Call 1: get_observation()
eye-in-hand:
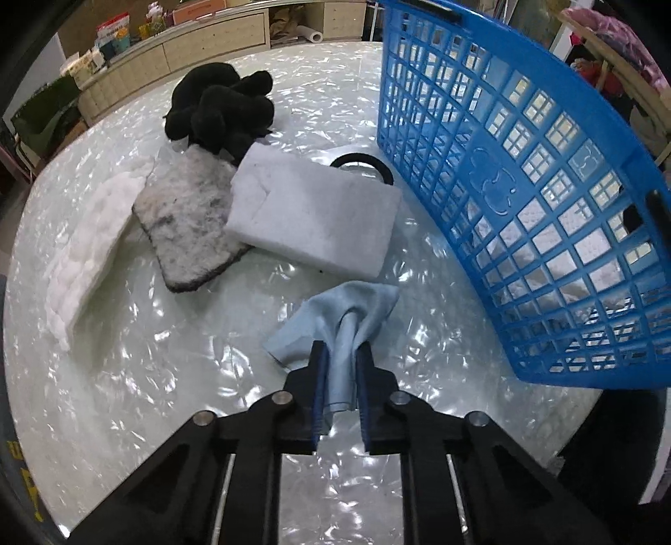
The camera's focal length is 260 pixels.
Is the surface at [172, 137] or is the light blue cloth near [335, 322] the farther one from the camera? I'd go with the surface at [172, 137].
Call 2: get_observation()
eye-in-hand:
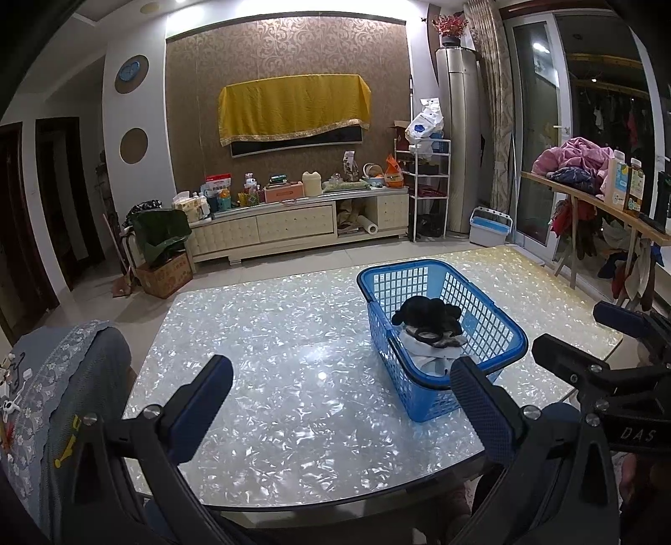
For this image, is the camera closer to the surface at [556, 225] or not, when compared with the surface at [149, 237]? Yes.
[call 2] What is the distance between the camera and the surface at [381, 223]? Roughly 76.4 inches from the viewpoint.
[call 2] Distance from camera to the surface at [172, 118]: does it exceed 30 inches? Yes.
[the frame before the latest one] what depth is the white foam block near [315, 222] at 5.0 inches, roughly.
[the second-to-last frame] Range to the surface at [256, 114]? Roughly 5.7 inches from the viewpoint.
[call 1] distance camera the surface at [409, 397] It's roughly 3.0 inches from the lens.
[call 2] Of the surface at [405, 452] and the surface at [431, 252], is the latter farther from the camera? Yes.
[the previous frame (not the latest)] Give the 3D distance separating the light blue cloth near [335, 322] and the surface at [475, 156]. ~4.0 inches
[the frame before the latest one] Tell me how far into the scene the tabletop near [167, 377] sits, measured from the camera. Approximately 4.6 inches.
